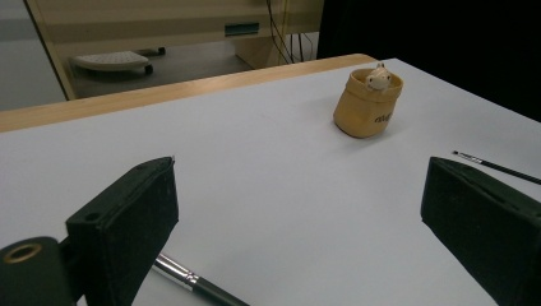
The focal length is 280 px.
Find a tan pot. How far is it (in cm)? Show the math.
Pixel: (365, 107)
Endpoints: (343, 92), (391, 113)
Size in pixels = sqrt((391 - 343)^2 + (113 - 92)^2) = 52 px
Real size ≈ 7.3 cm
Depth = focal length * real size / size in pixels = 280 * 7.3 / 52 = 39.3 cm
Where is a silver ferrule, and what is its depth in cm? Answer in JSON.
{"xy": [175, 272], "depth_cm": 22.3}
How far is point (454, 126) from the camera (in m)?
0.453
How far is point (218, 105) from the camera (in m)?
0.436
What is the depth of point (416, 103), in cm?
50.5
